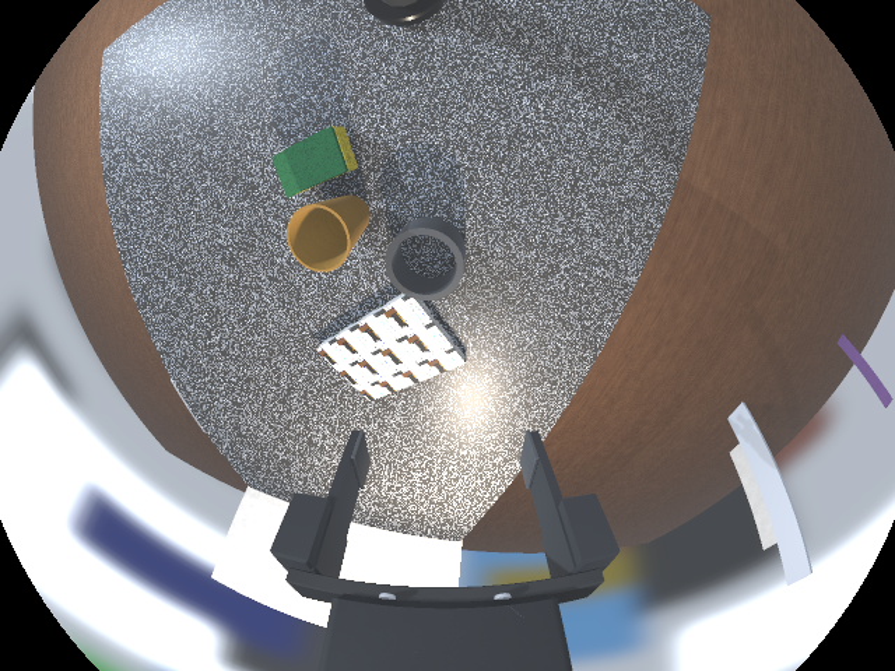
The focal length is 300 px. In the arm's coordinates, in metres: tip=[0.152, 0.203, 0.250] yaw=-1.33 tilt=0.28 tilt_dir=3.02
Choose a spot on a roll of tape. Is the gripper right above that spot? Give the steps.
Roll of tape: at (416, 280)
Where the gripper would land: (468, 243)
Gap right in the picture ~ -0.065 m
Gap up in the picture ~ -0.047 m
Picture right, in the arm's axes = (cos(yaw), sin(yaw)) = (cos(-1.33), sin(-1.33)) = (0.238, -0.971)
Picture up, in the arm's axes = (-sin(yaw), cos(yaw)) = (0.971, 0.238)
Move = gap right * picture right + gap up * picture up = -0.065 * (0.238, -0.971) + (-0.047) * (0.971, 0.238) = (-0.061, 0.052) m
New position = tip + move = (0.152, 0.203) + (-0.061, 0.052) = (0.091, 0.255) m
Length of the move = sqrt((-0.061)**2 + 0.052**2) = 0.080 m
Lined up (within 0.02 m)? 0.080 >= 0.02, so no
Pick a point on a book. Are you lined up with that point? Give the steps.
Book: at (392, 348)
Where the gripper would land: (468, 243)
Gap right in the picture ~ -0.109 m
Gap up in the picture ~ -0.169 m
Picture right, in the arm's axes = (cos(yaw), sin(yaw)) = (cos(-1.33), sin(-1.33)) = (0.238, -0.971)
Picture up, in the arm's axes = (-sin(yaw), cos(yaw)) = (0.971, 0.238)
Move = gap right * picture right + gap up * picture up = -0.109 * (0.238, -0.971) + (-0.169) * (0.971, 0.238) = (-0.190, 0.066) m
New position = tip + move = (0.152, 0.203) + (-0.190, 0.066) = (-0.038, 0.269) m
Length of the move = sqrt((-0.190)**2 + 0.066**2) = 0.201 m
Lined up (within 0.02 m)? 0.201 >= 0.02, so no
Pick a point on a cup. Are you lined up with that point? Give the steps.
Cup: at (325, 231)
Where the gripper would land: (468, 243)
Gap right in the picture ~ -0.176 m
Gap up in the picture ~ 0.027 m
Picture right, in the arm's axes = (cos(yaw), sin(yaw)) = (cos(-1.33), sin(-1.33)) = (0.238, -0.971)
Picture up, in the arm's axes = (-sin(yaw), cos(yaw)) = (0.971, 0.238)
Move = gap right * picture right + gap up * picture up = -0.176 * (0.238, -0.971) + 0.027 * (0.971, 0.238) = (-0.016, 0.177) m
New position = tip + move = (0.152, 0.203) + (-0.016, 0.177) = (0.136, 0.380) m
Length of the move = sqrt((-0.016)**2 + 0.177**2) = 0.178 m
Lined up (within 0.02 m)? 0.178 >= 0.02, so no
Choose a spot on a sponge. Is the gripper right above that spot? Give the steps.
Sponge: at (315, 161)
Where the gripper would land: (468, 243)
Gap right in the picture ~ -0.174 m
Gap up in the picture ~ 0.116 m
Picture right, in the arm's axes = (cos(yaw), sin(yaw)) = (cos(-1.33), sin(-1.33)) = (0.238, -0.971)
Picture up, in the arm's axes = (-sin(yaw), cos(yaw)) = (0.971, 0.238)
Move = gap right * picture right + gap up * picture up = -0.174 * (0.238, -0.971) + 0.116 * (0.971, 0.238) = (0.071, 0.197) m
New position = tip + move = (0.152, 0.203) + (0.071, 0.197) = (0.223, 0.400) m
Length of the move = sqrt(0.071**2 + 0.197**2) = 0.209 m
Lined up (within 0.02 m)? 0.209 >= 0.02, so no
